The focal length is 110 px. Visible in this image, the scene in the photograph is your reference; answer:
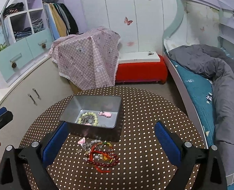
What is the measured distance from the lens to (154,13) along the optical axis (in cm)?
109.4

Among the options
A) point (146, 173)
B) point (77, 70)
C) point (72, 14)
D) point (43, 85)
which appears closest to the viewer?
point (146, 173)

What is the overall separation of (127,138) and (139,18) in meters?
1.525

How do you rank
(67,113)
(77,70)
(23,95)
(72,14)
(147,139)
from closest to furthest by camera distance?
(147,139)
(67,113)
(23,95)
(77,70)
(72,14)

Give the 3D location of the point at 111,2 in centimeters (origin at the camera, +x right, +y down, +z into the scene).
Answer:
(-5.7, -125.8, 107.5)

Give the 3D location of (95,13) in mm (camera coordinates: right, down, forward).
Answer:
(-293, -1164, 1189)

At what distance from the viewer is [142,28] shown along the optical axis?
1.285m

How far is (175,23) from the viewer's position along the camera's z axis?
43.65 inches

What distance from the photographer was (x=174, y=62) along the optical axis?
1091 millimetres

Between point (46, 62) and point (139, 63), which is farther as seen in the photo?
point (139, 63)

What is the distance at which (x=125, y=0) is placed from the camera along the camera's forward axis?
1029 mm

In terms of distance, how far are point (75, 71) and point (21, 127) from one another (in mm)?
752

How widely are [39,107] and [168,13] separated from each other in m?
1.894

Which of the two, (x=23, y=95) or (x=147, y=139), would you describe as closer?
(x=147, y=139)

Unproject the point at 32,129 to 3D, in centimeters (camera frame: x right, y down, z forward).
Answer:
(-30.8, 12.8, 29.0)

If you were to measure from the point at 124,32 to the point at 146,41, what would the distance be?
0.351 meters

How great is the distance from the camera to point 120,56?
147.2 centimetres

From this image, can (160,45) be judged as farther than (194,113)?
Yes

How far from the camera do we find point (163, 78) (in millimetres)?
1396

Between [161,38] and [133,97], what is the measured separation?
1424 mm

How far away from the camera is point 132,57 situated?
137.0 cm

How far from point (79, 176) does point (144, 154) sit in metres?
0.154

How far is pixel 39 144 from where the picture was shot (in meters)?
0.061
